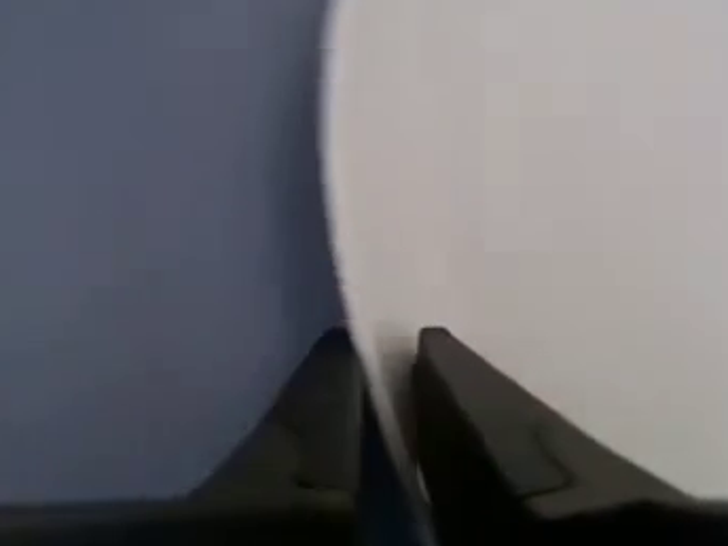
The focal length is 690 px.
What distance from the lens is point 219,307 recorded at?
3.83 inches

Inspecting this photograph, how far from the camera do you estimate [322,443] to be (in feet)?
0.227

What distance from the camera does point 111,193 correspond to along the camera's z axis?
9.7 cm

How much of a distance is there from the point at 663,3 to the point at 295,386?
0.125 meters

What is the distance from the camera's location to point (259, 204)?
105 millimetres

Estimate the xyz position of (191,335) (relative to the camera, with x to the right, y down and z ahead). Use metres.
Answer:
(-0.024, 0.009, 0.095)

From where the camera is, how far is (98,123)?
99 mm

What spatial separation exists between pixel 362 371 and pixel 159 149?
0.148 ft

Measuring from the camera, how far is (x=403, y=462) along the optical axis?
0.100m

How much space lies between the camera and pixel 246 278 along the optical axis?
100mm

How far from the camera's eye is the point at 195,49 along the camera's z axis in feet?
0.359

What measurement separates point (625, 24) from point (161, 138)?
0.103 meters

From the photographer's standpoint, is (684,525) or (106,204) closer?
(684,525)

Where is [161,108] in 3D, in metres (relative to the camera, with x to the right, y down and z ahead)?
(-0.031, -0.025, 0.104)

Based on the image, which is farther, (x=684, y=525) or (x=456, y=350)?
(x=456, y=350)

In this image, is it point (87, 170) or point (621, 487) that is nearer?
point (621, 487)

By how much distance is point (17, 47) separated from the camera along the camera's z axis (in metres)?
0.098

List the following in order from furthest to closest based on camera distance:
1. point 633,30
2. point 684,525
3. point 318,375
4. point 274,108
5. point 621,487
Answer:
1. point 633,30
2. point 274,108
3. point 318,375
4. point 621,487
5. point 684,525

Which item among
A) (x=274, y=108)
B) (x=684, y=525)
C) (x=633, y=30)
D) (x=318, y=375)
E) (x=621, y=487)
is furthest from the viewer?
(x=633, y=30)

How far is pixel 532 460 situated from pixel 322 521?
0.036 m

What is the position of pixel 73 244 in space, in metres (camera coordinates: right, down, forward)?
(-0.040, -0.004, 0.092)

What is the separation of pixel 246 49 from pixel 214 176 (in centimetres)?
2.5

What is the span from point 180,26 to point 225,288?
4.5 centimetres
